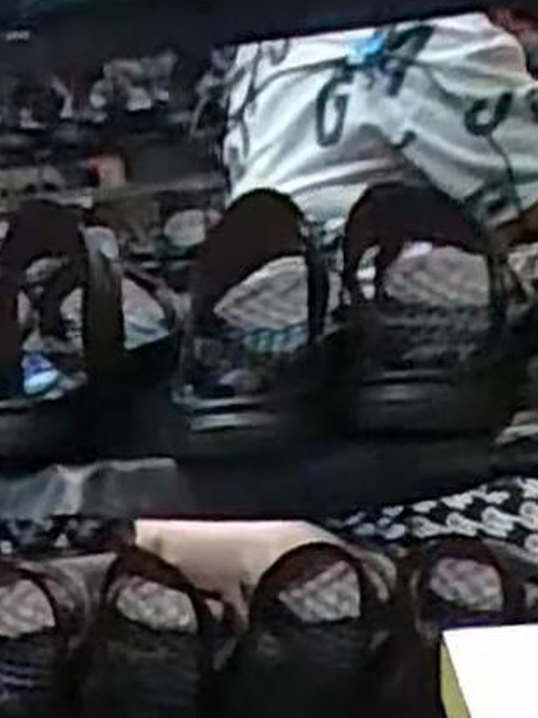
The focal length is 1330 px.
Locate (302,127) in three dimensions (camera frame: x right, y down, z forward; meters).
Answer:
(0.034, -0.240, 1.425)

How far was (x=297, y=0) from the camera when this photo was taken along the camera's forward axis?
63.7 cm

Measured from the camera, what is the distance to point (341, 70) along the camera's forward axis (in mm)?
1330

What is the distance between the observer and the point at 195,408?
0.691 metres

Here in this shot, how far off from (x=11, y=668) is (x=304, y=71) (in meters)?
0.707

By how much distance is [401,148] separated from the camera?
1.368 m

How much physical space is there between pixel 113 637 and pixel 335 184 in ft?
2.046

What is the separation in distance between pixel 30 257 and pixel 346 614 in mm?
352

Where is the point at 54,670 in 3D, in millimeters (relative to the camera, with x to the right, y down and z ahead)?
(-156, 227, 943)

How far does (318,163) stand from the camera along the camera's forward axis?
4.601 feet

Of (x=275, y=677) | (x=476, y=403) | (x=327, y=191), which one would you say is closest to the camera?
(x=476, y=403)

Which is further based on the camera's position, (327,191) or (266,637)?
(327,191)

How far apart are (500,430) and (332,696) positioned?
255 millimetres

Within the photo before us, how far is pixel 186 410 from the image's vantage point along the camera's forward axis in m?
0.693

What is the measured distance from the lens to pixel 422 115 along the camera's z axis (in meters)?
1.345

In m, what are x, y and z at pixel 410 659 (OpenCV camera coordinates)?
(0.094, 0.199, 0.870)

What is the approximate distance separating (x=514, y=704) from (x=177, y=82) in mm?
1454

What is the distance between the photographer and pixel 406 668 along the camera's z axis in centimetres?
85.8

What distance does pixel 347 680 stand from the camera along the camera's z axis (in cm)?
87.3

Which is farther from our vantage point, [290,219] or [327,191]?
[327,191]

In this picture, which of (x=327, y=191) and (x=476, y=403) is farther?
(x=327, y=191)

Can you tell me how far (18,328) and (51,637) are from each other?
23.8 centimetres

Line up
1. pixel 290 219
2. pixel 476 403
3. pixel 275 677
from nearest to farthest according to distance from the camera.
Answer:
pixel 476 403 → pixel 290 219 → pixel 275 677
